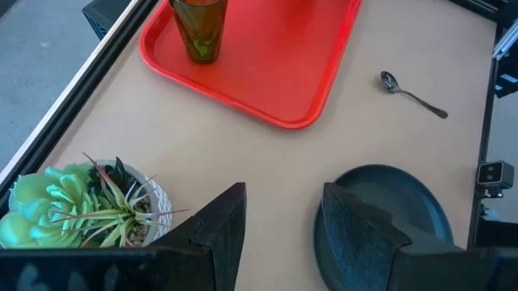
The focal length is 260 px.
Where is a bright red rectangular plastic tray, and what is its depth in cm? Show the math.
Position in the image: (269, 77)
Opposite edges: (147, 64), (338, 64)
Size in pixels = 338 − 147 = 191 px
Physical size ≈ 35.6 cm
Depth = focal length × physical size ÷ size in pixels = 260 × 35.6 ÷ 191 = 48.5 cm
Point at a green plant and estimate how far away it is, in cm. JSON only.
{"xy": [119, 214], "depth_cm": 25.9}
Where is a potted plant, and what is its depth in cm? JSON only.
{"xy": [91, 204], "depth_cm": 25.8}
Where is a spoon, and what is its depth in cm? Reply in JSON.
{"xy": [389, 81], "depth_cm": 54.5}
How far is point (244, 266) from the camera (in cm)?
41.6
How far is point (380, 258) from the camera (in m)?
0.063
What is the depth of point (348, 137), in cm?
50.3
